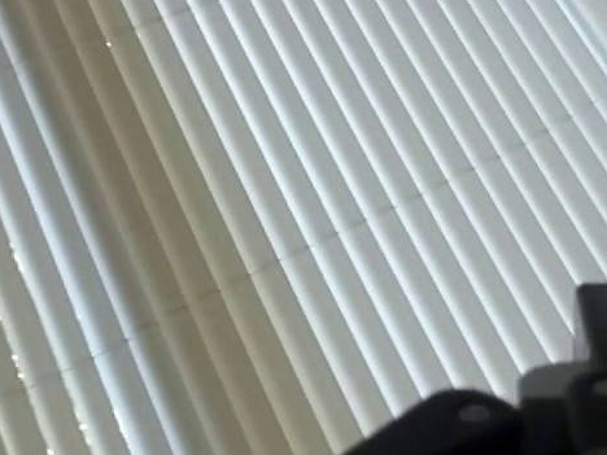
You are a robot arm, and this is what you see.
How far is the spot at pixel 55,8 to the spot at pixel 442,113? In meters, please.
0.293 m
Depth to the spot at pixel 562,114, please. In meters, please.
0.688 m
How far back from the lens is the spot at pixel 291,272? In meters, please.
0.653 m
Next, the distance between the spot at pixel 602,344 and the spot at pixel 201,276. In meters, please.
0.528 m
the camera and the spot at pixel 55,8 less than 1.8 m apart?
yes
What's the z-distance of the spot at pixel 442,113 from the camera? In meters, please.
0.693 m
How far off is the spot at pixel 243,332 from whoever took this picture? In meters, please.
0.639 m
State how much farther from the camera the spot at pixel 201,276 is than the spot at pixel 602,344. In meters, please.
0.516 m
